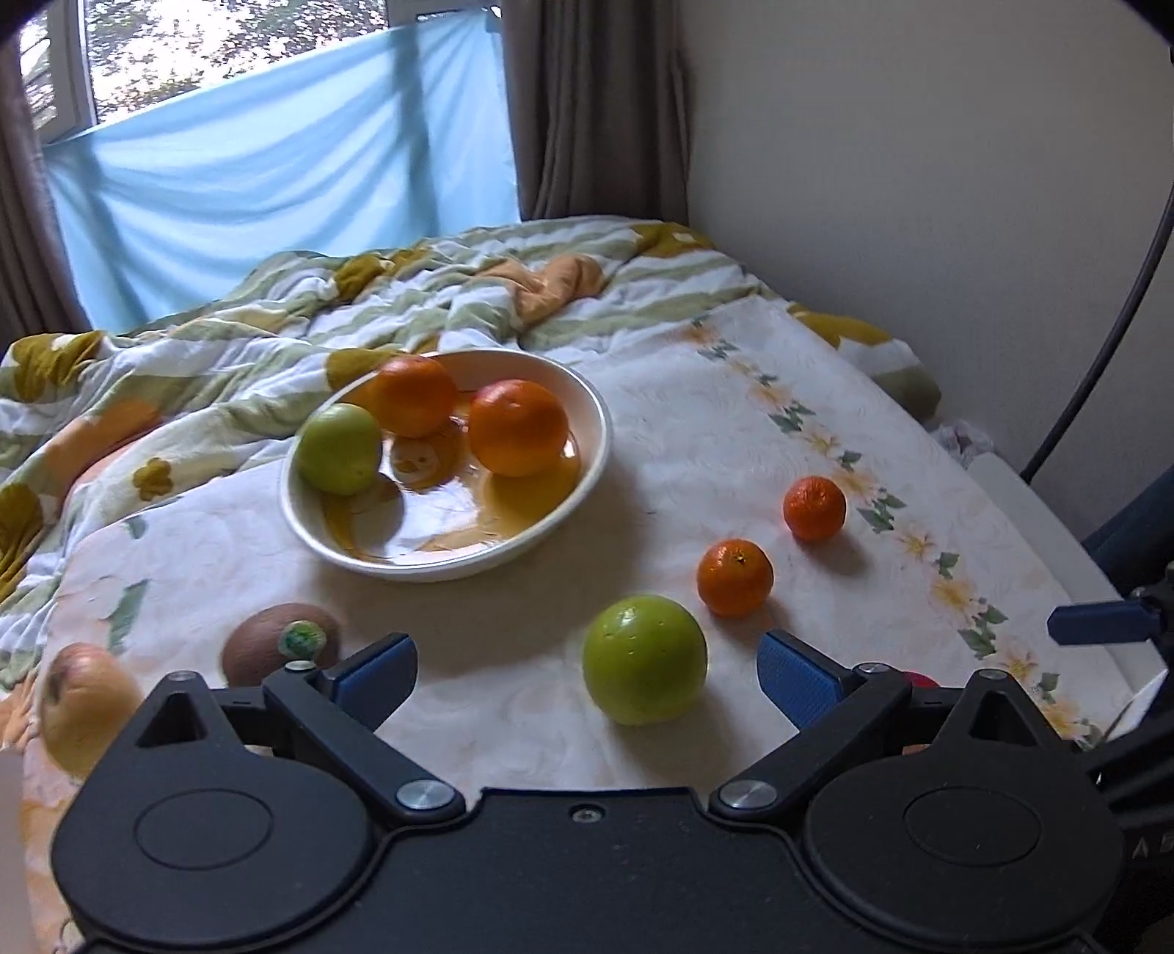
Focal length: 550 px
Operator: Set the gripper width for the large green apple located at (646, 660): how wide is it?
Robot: 49 mm
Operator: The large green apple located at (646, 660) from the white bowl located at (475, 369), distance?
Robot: 254 mm
